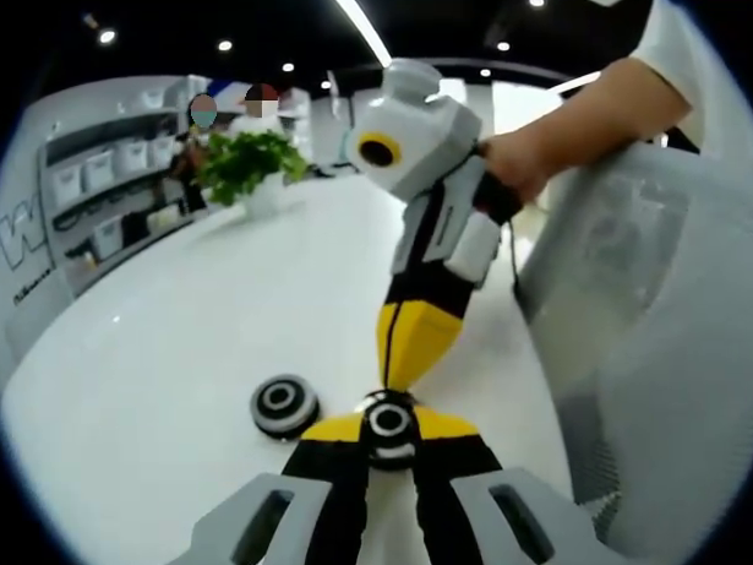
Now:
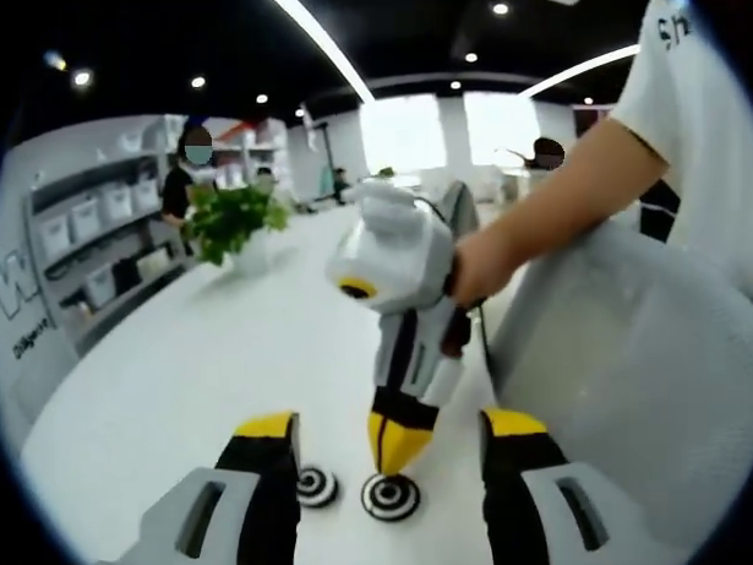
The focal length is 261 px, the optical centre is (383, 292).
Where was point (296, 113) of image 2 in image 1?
[322, 85]
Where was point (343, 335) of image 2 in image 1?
[351, 261]
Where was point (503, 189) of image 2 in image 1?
hidden
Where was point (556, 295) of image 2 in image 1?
[590, 220]
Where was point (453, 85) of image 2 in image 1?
[483, 72]
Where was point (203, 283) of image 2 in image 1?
[212, 227]
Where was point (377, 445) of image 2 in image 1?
[386, 343]
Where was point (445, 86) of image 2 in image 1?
[474, 73]
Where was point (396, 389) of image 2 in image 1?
[417, 264]
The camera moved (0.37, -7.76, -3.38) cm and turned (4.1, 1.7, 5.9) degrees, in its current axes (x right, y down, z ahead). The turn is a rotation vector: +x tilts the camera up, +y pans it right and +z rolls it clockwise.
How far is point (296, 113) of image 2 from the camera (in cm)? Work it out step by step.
Same point in image 1: (322, 85)
Lens distortion: too large to triangulate
Depth ≈ 406.6 cm
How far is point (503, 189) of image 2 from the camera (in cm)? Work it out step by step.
Same point in image 1: hidden, so can't triangulate
Depth ≈ 421.9 cm
